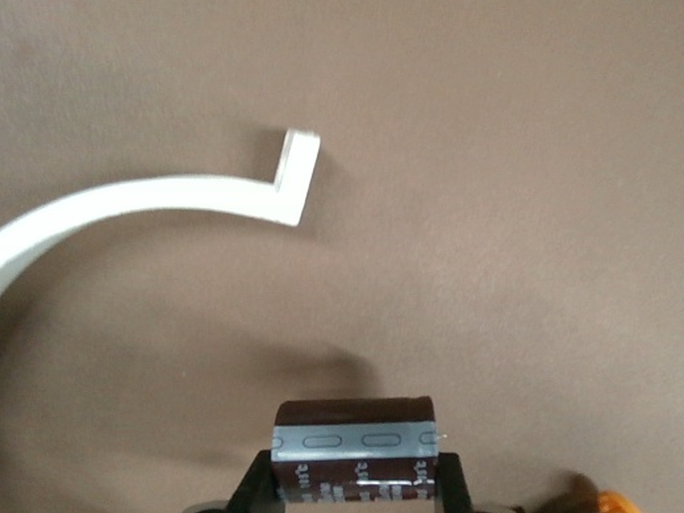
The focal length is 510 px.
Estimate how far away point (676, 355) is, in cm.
21.8
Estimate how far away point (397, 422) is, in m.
0.142
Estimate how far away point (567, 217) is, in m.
0.191
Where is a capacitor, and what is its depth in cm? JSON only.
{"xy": [355, 454], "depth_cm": 13.8}
